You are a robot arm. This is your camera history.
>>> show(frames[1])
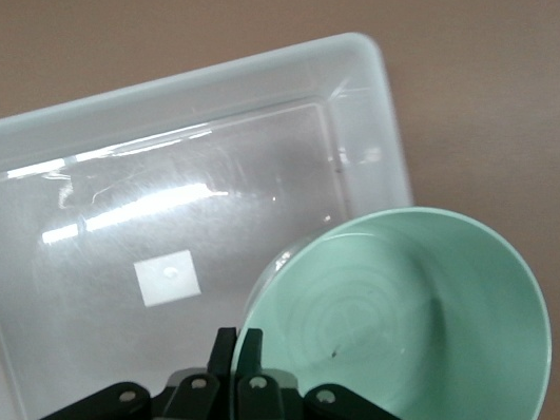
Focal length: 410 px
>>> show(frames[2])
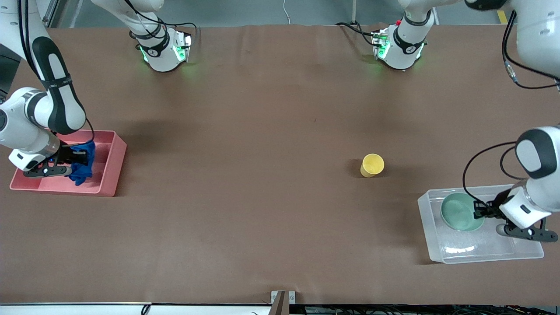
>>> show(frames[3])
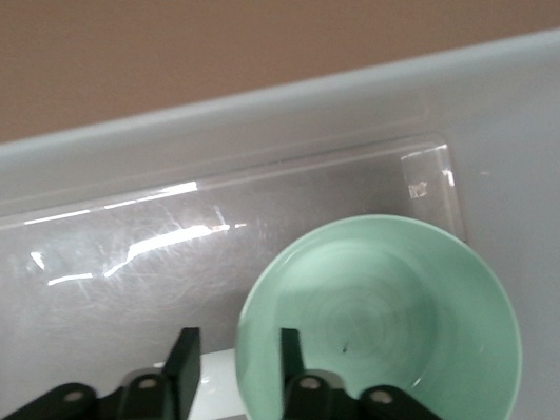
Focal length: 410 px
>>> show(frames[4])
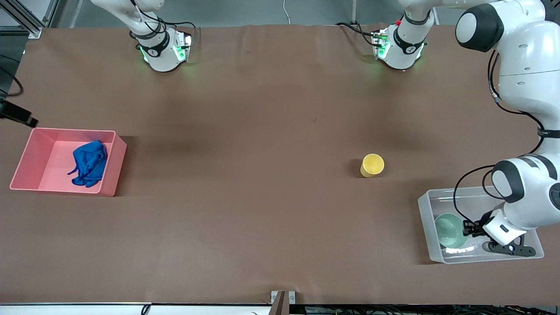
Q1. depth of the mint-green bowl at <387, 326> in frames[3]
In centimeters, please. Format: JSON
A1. {"estimate_cm": 21.8}

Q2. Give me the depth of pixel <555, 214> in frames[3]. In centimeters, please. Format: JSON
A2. {"estimate_cm": 15.9}

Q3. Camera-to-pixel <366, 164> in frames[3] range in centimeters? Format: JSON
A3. {"estimate_cm": 21.8}

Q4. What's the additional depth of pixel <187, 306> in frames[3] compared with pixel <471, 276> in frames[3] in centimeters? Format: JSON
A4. {"estimate_cm": 3.1}

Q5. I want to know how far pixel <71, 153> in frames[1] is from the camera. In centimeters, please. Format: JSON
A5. {"estimate_cm": 30.3}

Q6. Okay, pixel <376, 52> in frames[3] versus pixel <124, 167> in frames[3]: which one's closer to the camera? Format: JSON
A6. {"estimate": "pixel <124, 167> in frames[3]"}

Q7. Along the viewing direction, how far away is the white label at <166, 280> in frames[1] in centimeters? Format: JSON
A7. {"estimate_cm": 31.8}

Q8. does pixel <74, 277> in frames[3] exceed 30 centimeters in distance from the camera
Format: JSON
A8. {"estimate": false}

